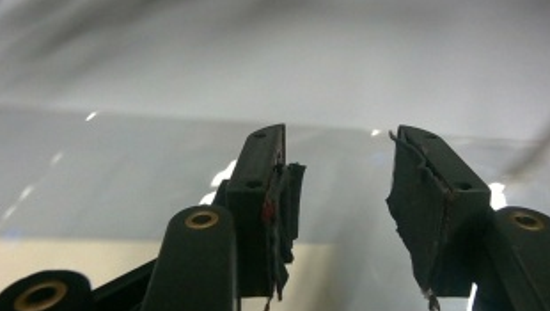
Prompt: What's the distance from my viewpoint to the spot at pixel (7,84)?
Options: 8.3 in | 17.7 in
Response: 8.3 in

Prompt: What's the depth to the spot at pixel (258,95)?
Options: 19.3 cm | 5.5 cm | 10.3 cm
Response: 19.3 cm

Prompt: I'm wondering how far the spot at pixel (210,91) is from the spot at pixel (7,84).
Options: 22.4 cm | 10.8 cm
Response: 10.8 cm

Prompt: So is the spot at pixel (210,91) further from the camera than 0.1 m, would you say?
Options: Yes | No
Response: Yes

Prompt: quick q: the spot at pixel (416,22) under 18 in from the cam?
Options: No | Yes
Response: Yes

